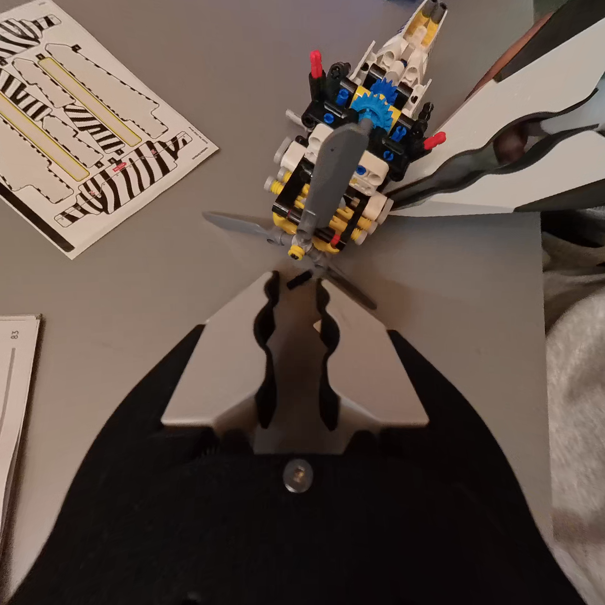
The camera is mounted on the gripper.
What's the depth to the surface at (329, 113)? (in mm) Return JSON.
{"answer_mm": 117}

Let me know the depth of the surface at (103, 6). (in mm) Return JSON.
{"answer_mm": 168}

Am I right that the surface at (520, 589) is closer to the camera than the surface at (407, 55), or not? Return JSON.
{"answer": true}

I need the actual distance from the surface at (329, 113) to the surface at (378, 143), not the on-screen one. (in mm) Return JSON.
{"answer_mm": 27}

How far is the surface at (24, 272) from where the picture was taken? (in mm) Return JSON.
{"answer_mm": 125}

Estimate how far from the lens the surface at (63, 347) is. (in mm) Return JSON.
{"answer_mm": 122}

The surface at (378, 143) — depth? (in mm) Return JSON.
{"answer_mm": 119}

